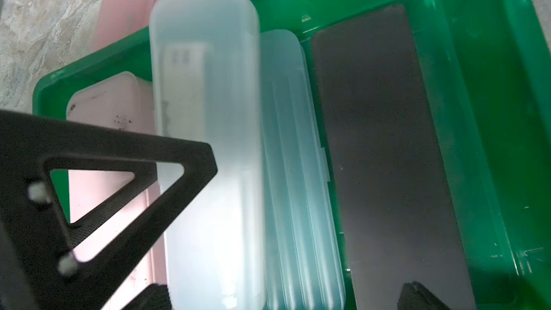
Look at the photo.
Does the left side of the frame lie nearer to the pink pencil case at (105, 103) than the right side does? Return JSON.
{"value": "yes"}
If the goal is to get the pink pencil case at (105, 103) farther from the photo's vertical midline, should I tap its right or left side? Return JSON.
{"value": "right"}
